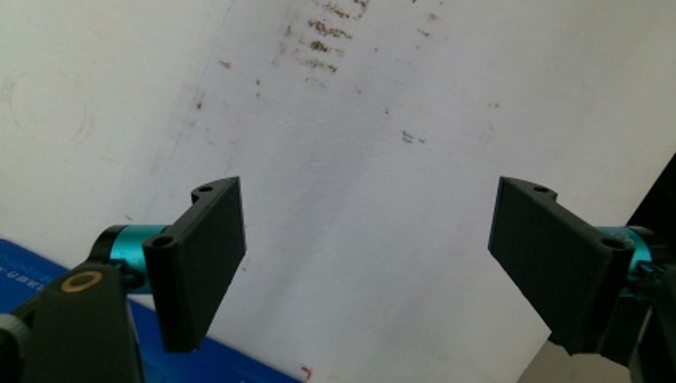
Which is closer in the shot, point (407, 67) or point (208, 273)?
point (208, 273)

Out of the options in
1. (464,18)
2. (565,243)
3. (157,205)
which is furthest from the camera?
(157,205)

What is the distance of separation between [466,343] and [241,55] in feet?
0.840

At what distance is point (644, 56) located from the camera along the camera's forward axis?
0.215 meters

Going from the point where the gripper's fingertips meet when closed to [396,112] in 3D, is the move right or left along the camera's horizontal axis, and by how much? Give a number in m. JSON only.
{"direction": "right", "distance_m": 0.028}

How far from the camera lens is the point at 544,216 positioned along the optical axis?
0.277 ft

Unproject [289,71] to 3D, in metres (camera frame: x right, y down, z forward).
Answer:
(-0.031, -0.077, 0.221)

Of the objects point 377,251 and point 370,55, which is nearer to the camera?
point 370,55

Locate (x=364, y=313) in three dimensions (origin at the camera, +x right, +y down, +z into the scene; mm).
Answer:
(19, 89, 252)

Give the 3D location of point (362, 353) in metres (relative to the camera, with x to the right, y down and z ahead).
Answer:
(0.018, 0.121, 0.258)

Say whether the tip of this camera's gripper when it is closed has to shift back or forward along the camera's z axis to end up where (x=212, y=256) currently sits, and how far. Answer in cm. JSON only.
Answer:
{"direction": "back", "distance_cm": 2.8}

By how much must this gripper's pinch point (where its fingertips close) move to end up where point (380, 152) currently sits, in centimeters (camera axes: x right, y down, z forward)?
(1.8, -3.4, 11.6)

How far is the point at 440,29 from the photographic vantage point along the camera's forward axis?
0.214 metres

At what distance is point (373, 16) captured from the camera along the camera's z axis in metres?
0.214

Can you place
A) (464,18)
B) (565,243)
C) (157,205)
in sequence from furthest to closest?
(157,205) → (464,18) → (565,243)

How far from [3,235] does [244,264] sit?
0.576 ft

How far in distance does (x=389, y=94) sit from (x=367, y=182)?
5.9 centimetres

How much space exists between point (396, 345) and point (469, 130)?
6.42 inches

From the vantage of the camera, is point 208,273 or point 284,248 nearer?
point 208,273

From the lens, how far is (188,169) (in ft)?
0.769

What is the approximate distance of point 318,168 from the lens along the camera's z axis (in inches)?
9.14

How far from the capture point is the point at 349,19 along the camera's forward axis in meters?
0.214

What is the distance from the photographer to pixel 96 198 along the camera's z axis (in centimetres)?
24.0

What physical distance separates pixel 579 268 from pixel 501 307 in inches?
7.89

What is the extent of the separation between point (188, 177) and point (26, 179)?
116 millimetres

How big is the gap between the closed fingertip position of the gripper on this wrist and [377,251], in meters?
0.135

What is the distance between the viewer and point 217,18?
0.709ft
